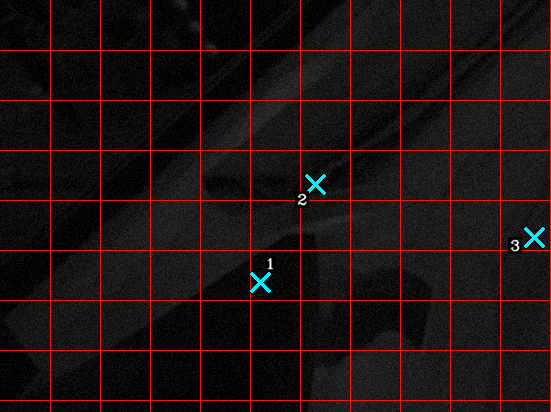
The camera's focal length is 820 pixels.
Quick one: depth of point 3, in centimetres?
roughly 31.6 cm

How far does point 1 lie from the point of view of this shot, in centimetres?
roughly 9.1 cm

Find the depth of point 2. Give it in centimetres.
roughly 42.3 cm

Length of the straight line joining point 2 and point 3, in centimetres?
roughly 13.6 cm

